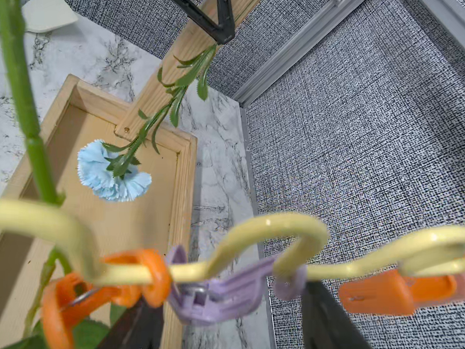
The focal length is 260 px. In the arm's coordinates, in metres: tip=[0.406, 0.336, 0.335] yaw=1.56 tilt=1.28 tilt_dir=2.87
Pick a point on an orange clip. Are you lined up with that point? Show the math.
Orange clip: pixel (64, 312)
Where the gripper would land if lowered vertically: (233, 296)
Error right in the picture ≈ -0.048 m
Error up in the picture ≈ -0.008 m
Picture right, in the arm's axes = (cos(yaw), sin(yaw)) = (cos(1.56), sin(1.56)) = (0.011, 1.000)
Picture up, in the arm's axes = (-sin(yaw), cos(yaw)) = (-1.000, 0.011)
Move = error right × picture right + error up × picture up = -0.048 × (0.011, 1.000) + (-0.008) × (-1.000, 0.011) = (0.007, -0.048) m
Target = tip + move = (0.406, 0.336) + (0.007, -0.048) = (0.413, 0.288) m
Length of the move = √(0.007² + (-0.048)²) = 0.049 m
Lined up (within 0.02 m)? 0.049 ≥ 0.02, so no
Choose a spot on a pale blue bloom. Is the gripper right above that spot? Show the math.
Pale blue bloom: pixel (113, 188)
Where the gripper would land if lowered vertically: (233, 296)
Error right in the picture ≈ -0.018 m
Error up in the picture ≈ 0.111 m
Picture right, in the arm's axes = (cos(yaw), sin(yaw)) = (cos(1.56), sin(1.56)) = (0.011, 1.000)
Picture up, in the arm's axes = (-sin(yaw), cos(yaw)) = (-1.000, 0.011)
Move = error right × picture right + error up × picture up = -0.018 × (0.011, 1.000) + 0.111 × (-1.000, 0.011) = (-0.111, -0.017) m
Target = tip + move = (0.406, 0.336) + (-0.111, -0.017) = (0.295, 0.319) m
Length of the move = √((-0.111)² + (-0.017)²) = 0.112 m
Lined up (within 0.02 m)? 0.112 ≥ 0.02, so no
